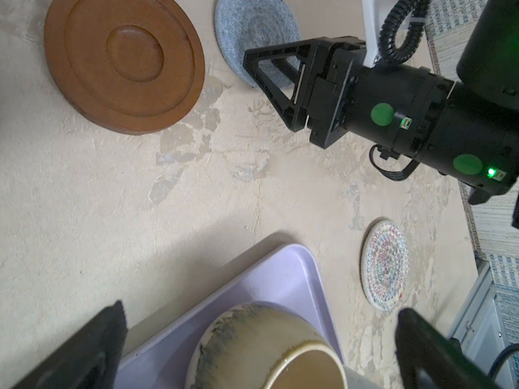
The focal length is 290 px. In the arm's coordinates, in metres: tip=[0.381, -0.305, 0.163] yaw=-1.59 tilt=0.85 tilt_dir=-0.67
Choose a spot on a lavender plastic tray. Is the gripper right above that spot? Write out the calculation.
Lavender plastic tray: at (282, 280)
Going straight down, the gripper lands at: (142, 265)
Gap right in the picture ~ 0.130 m
Gap up in the picture ~ -0.024 m
Picture right, in the arm's axes = (cos(yaw), sin(yaw)) = (cos(-1.59), sin(-1.59)) = (-0.019, -1.000)
Picture up, in the arm's axes = (-sin(yaw), cos(yaw)) = (1.000, -0.019)
Move = gap right * picture right + gap up * picture up = 0.130 * (-0.019, -1.000) + (-0.024) * (1.000, -0.019) = (-0.026, -0.130) m
Target = tip + move = (0.381, -0.305) + (-0.026, -0.130) = (0.355, -0.435) m
Length of the move = sqrt((-0.026)**2 + (-0.130)**2) = 0.133 m
Lined up (within 0.02 m)? 0.133 >= 0.02, so no
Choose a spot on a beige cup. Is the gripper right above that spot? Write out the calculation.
Beige cup: at (265, 373)
Going straight down, the gripper lands at: (142, 265)
Gap right in the picture ~ 0.046 m
Gap up in the picture ~ -0.047 m
Picture right, in the arm's axes = (cos(yaw), sin(yaw)) = (cos(-1.59), sin(-1.59)) = (-0.019, -1.000)
Picture up, in the arm's axes = (-sin(yaw), cos(yaw)) = (1.000, -0.019)
Move = gap right * picture right + gap up * picture up = 0.046 * (-0.019, -1.000) + (-0.047) * (1.000, -0.019) = (-0.048, -0.045) m
Target = tip + move = (0.381, -0.305) + (-0.048, -0.045) = (0.333, -0.350) m
Length of the move = sqrt((-0.048)**2 + (-0.045)**2) = 0.066 m
Lined up (within 0.02 m)? 0.066 >= 0.02, so no
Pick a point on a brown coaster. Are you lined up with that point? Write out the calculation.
Brown coaster: at (122, 46)
Going straight down, the gripper lands at: (142, 265)
Gap right in the picture ~ -0.027 m
Gap up in the picture ~ 0.149 m
Picture right, in the arm's axes = (cos(yaw), sin(yaw)) = (cos(-1.59), sin(-1.59)) = (-0.019, -1.000)
Picture up, in the arm's axes = (-sin(yaw), cos(yaw)) = (1.000, -0.019)
Move = gap right * picture right + gap up * picture up = -0.027 * (-0.019, -1.000) + 0.149 * (1.000, -0.019) = (0.150, 0.024) m
Target = tip + move = (0.381, -0.305) + (0.150, 0.024) = (0.531, -0.281) m
Length of the move = sqrt(0.150**2 + 0.024**2) = 0.152 m
Lined up (within 0.02 m)? 0.152 >= 0.02, so no
